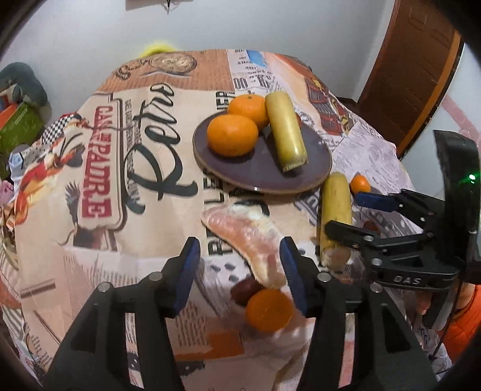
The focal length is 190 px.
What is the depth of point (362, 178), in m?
0.225
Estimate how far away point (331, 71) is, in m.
1.384
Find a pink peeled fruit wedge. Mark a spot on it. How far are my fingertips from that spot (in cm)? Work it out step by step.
Where the fingertips would meet: pixel (240, 242), depth ~ 13.1 cm
Pink peeled fruit wedge: pixel (246, 238), depth ~ 16.4 cm
Forward = object depth - fingertip depth = 16.4 - 13.1 = 3.3 cm
Right of the fingertips ~ 0.5 cm
Down from the fingertips ~ 0.5 cm
Total distance = sqrt(forward**2 + right**2 + down**2) = sqrt(3.3**2 + 0.5**2 + 0.5**2) = 3.4 cm
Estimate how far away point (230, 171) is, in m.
0.211
